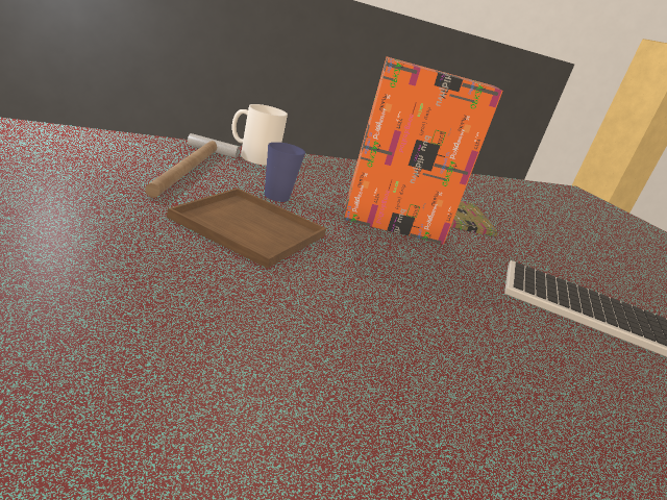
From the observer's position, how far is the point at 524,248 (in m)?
1.05

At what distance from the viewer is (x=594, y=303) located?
840 mm

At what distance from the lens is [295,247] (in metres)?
0.77

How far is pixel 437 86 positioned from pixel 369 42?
27.78 inches

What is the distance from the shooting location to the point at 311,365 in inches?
21.44

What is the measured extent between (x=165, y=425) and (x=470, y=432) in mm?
302

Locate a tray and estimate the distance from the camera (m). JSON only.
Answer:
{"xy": [248, 225], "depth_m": 0.811}

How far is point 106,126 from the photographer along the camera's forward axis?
128.3 centimetres

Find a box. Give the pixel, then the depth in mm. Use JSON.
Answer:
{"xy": [419, 150], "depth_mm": 878}

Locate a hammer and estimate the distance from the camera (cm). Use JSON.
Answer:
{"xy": [190, 163], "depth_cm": 94.6}

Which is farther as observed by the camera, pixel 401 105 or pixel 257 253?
pixel 401 105

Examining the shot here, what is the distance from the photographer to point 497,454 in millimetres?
493

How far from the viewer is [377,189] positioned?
2.992ft

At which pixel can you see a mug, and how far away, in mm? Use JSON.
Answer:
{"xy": [260, 131], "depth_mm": 1079}

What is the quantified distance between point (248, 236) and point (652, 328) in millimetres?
672

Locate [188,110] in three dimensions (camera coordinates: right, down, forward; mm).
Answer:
(-395, -378, 1343)

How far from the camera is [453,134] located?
863 mm

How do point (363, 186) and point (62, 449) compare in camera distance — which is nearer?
point (62, 449)

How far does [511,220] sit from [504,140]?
74.8 centimetres

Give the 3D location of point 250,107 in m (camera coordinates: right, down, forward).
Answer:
(-0.180, -0.309, 1.076)

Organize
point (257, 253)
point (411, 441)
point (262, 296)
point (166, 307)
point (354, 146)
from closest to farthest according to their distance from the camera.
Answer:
point (411, 441) → point (166, 307) → point (262, 296) → point (257, 253) → point (354, 146)
